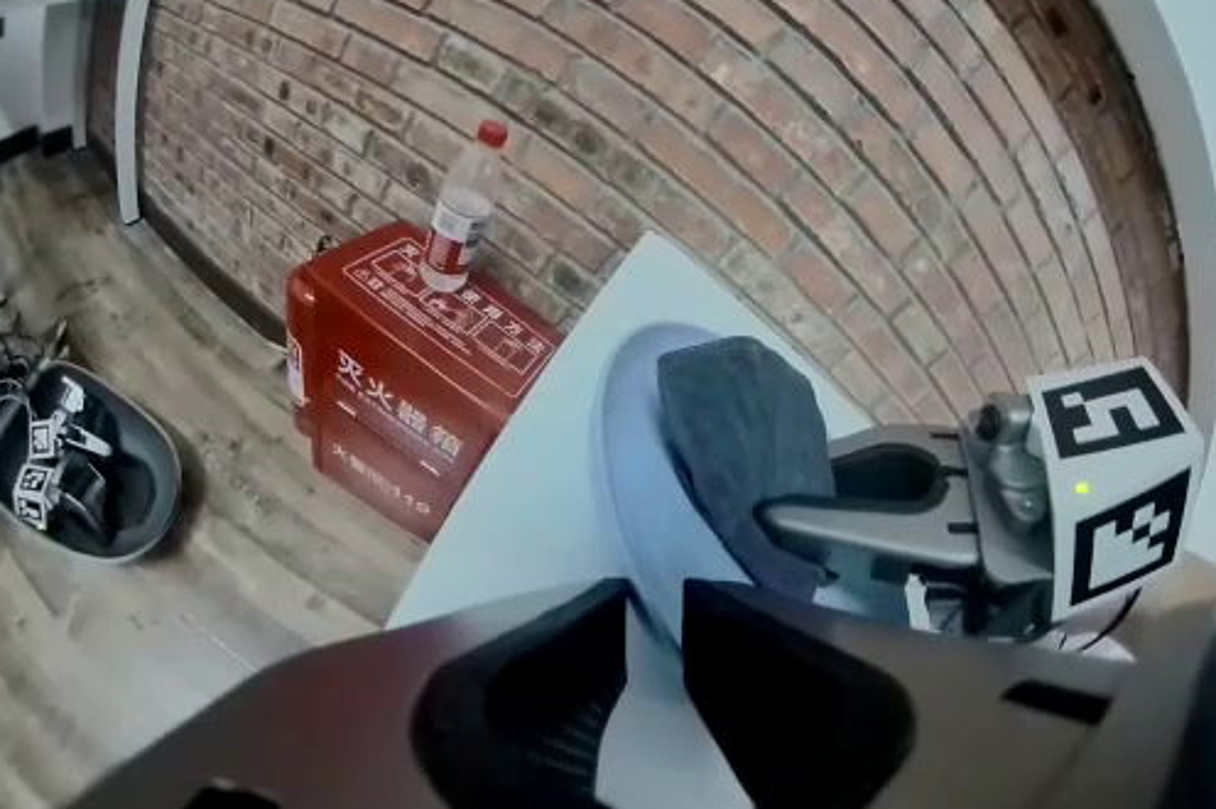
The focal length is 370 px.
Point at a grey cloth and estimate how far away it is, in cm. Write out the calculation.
Pixel: (744, 430)
Opposite edges: (690, 492), (828, 446)
Apparent span = √((828 − 690)² + (492 − 446)²) = 145 px
True span ≈ 7.1 cm
Distance from the camera = focal length × true span / apparent span = 370 × 7.1 / 145 = 18.1 cm
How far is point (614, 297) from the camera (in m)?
0.274
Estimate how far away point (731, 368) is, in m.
0.174
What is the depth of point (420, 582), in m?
0.095
